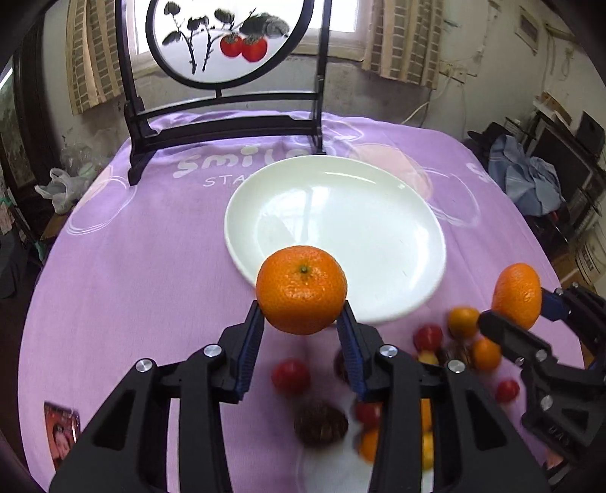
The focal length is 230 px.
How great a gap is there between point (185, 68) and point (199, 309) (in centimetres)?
39.3

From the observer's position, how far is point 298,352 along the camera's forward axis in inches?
7.58

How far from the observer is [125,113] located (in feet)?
0.90

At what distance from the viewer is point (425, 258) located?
245 millimetres

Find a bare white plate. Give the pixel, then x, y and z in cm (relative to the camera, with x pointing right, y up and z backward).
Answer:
(341,212), at (5.4, 4.9, -29.9)

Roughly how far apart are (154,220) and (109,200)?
0.449 feet

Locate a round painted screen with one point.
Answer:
[227, 41]

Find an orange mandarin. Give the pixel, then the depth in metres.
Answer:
(302, 290), 0.099 metres

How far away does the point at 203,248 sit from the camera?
255mm

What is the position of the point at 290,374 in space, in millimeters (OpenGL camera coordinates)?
(-7, -94, -159)

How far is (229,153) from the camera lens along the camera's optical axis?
14.91 inches

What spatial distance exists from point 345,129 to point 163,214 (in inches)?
15.68

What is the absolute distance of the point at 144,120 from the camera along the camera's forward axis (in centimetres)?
31.4

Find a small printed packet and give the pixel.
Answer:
(63, 432)

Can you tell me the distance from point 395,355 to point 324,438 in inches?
4.72

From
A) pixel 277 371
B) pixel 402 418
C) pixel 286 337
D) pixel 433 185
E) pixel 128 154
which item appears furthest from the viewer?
pixel 128 154

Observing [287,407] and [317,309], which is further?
[287,407]

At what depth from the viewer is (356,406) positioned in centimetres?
15.1

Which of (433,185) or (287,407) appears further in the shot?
(433,185)

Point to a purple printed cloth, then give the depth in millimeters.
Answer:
(132, 265), 231 millimeters

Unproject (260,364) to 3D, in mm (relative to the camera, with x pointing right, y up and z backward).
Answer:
(-34, -100, -184)

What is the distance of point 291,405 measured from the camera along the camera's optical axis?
16.3 centimetres
